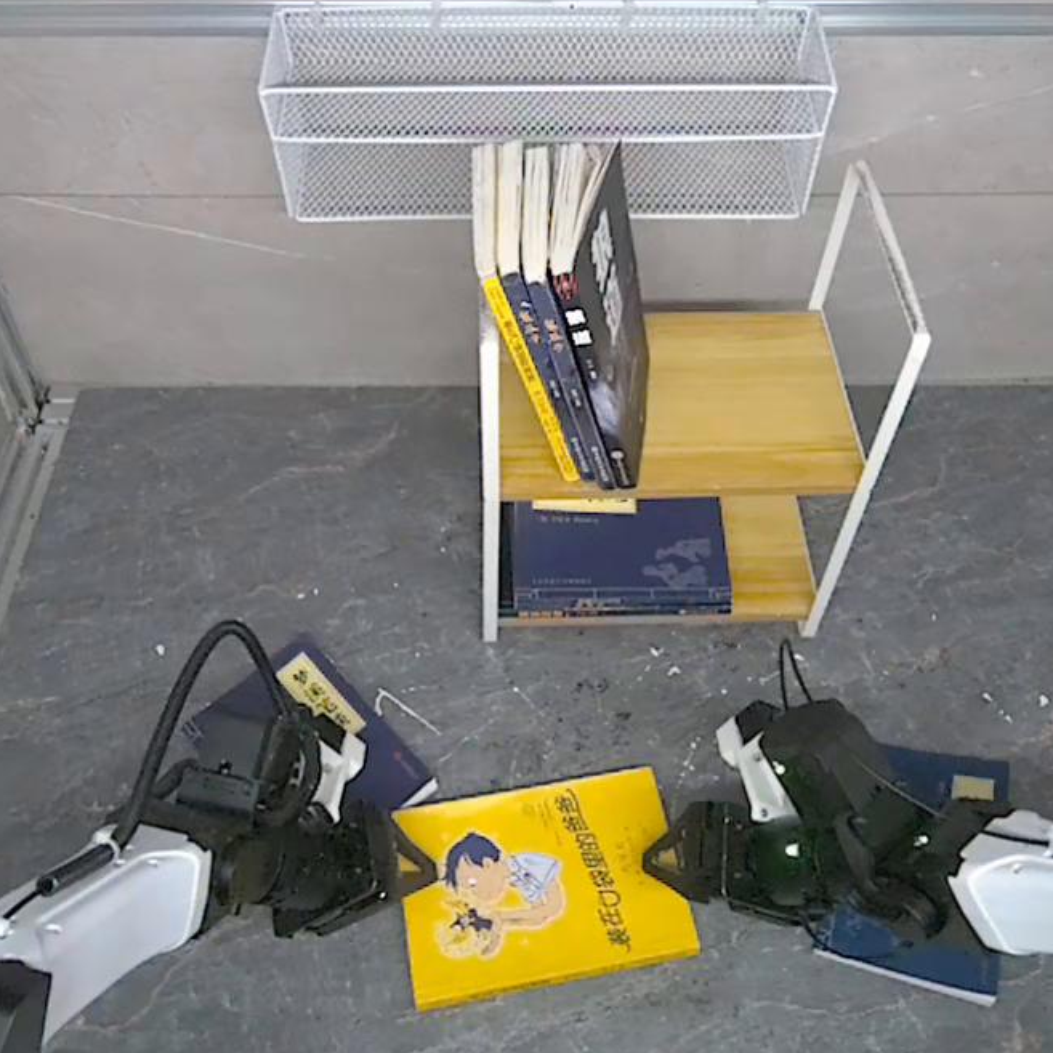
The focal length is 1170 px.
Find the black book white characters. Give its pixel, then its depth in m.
(597, 286), 0.802 m
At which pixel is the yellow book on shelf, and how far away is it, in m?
(484, 167), 0.802 m
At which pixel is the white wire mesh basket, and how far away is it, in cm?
(746, 101), 92.5 cm
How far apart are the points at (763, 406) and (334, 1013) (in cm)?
56.0
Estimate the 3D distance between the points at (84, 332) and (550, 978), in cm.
79.7
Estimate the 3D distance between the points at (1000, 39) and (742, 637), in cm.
55.1
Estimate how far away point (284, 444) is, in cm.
119.7
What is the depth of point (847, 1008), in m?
0.842
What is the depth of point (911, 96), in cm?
101.6
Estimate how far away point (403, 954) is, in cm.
85.3
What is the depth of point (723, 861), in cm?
78.1
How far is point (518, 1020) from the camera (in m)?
0.835
